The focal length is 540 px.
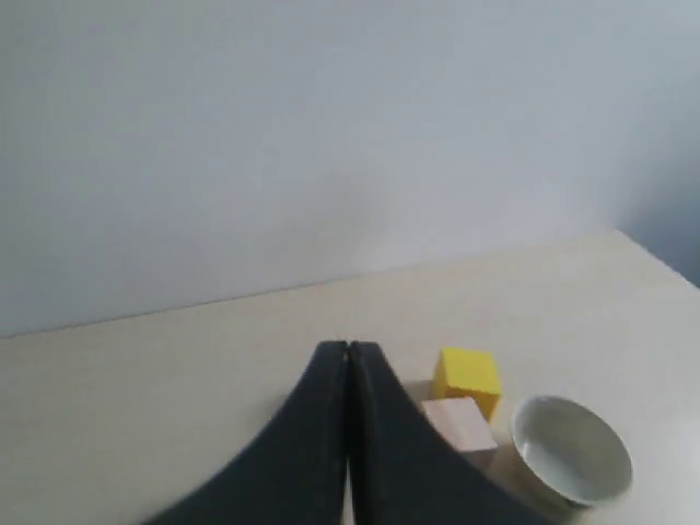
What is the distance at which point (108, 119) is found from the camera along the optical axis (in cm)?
53.6

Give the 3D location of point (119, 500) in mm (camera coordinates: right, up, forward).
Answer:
(-212, -243, 505)

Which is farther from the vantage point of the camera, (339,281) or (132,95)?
(339,281)

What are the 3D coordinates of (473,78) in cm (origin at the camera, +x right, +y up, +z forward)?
(15.9, 20.4, 69.1)

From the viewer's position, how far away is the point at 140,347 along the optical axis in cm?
65.5

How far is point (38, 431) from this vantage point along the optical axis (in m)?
0.548

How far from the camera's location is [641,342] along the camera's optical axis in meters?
0.794

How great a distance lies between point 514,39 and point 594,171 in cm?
33.0

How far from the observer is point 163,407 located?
59.1cm

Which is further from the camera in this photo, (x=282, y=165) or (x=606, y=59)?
(x=606, y=59)

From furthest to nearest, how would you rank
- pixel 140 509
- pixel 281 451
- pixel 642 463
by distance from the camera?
pixel 642 463
pixel 140 509
pixel 281 451

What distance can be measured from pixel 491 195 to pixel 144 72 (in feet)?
1.742

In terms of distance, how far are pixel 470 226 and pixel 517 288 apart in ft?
0.400

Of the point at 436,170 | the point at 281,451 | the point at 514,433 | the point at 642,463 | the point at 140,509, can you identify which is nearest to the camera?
the point at 281,451

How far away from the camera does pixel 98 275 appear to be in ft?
2.087

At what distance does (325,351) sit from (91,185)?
53.4 centimetres

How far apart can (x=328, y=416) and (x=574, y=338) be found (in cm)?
77.8

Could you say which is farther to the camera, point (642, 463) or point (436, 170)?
point (436, 170)

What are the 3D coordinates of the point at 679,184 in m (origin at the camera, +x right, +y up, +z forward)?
(0.632, 0.103, 1.038)

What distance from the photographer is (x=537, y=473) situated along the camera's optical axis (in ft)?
1.765

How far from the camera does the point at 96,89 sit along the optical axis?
515 millimetres

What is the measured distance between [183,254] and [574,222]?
683mm

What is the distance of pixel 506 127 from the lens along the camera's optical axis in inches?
30.16
